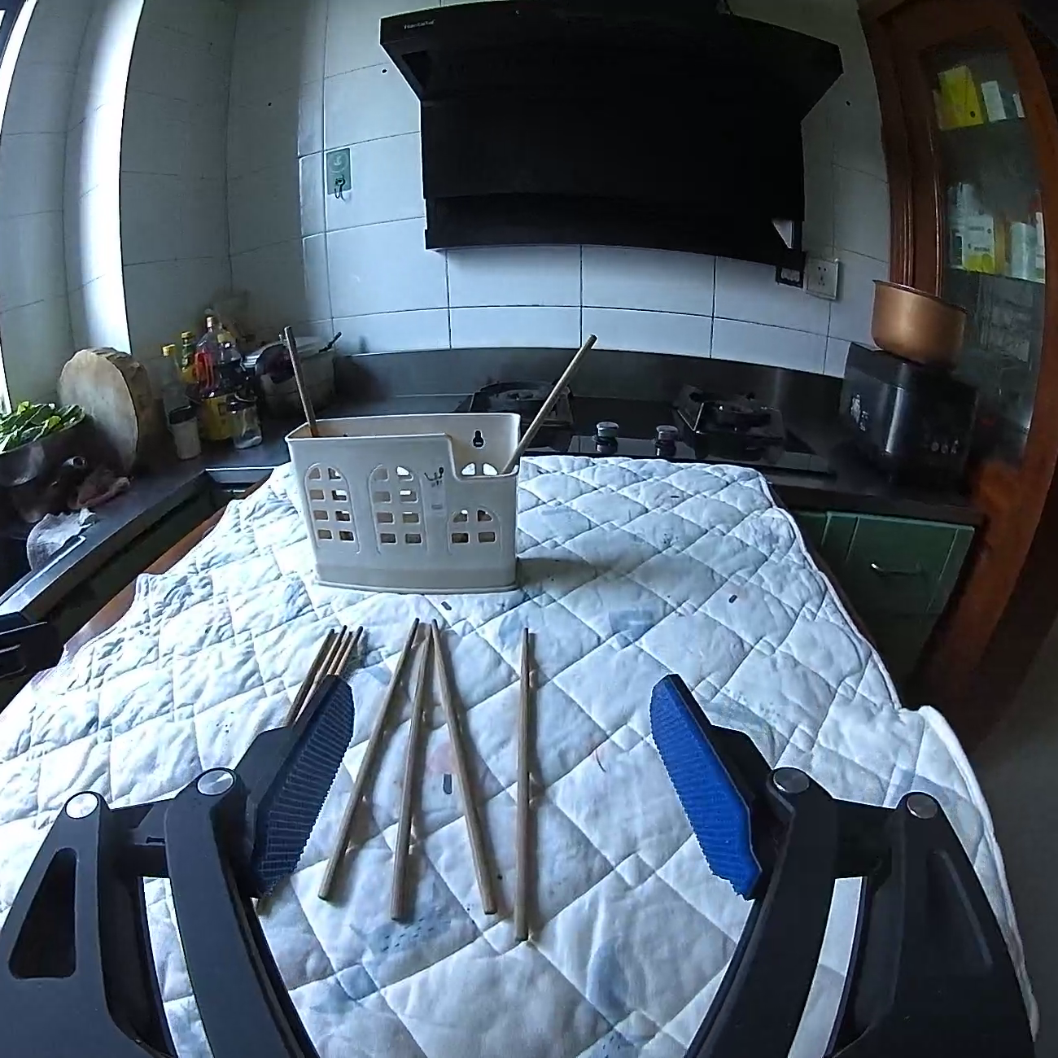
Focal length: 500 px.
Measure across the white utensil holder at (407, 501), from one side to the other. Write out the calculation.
Real size ≈ 15.7 cm
Opposite edges: (402, 415), (406, 591)
Size in the image = √((406 − 402)² + (591 − 415)²) = 176 px
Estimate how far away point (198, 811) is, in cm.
6.0
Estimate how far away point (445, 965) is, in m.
0.173
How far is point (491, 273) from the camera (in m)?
1.090
